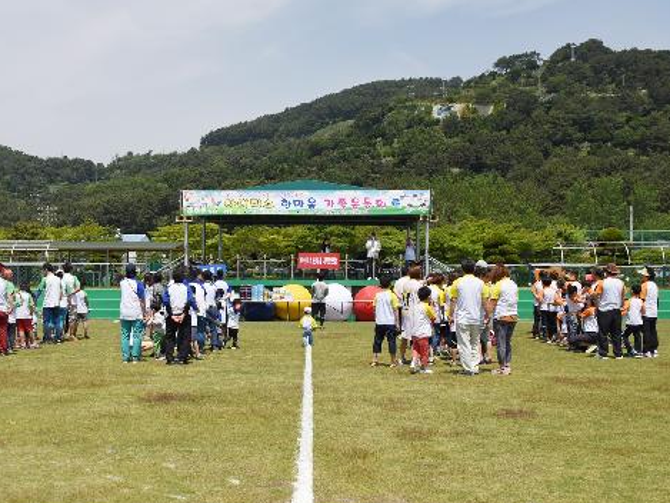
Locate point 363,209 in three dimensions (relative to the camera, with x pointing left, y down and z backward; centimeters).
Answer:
(-104, -153, -3123)

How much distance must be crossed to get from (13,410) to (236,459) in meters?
3.74

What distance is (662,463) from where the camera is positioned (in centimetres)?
763

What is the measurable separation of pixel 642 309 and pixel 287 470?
12520 millimetres

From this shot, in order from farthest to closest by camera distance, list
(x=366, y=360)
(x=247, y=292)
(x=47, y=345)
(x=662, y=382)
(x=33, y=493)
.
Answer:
(x=247, y=292) > (x=47, y=345) > (x=366, y=360) > (x=662, y=382) > (x=33, y=493)

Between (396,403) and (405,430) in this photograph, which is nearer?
(405,430)

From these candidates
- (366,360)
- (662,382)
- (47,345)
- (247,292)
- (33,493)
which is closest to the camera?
(33,493)

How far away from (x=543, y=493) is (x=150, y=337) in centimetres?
1257

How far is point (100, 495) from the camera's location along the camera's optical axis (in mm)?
6271

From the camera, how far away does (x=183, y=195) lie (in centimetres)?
3100

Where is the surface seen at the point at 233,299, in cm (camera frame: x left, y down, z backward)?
(225, 106, -1896)

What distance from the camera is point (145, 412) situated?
997 centimetres

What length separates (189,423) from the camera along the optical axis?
9268 mm

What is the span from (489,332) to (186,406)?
8310 mm

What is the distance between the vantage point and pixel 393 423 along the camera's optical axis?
9.45 metres

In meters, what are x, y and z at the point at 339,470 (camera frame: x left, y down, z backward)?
(-0.04, 1.84, -7.18)

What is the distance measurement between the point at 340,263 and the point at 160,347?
651 inches

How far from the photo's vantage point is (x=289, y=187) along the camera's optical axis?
32015 millimetres

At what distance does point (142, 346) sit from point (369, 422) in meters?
8.33

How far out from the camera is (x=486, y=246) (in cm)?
5964

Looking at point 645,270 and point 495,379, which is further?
point 645,270

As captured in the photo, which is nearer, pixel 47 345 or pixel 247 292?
pixel 47 345

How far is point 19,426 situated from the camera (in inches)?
351
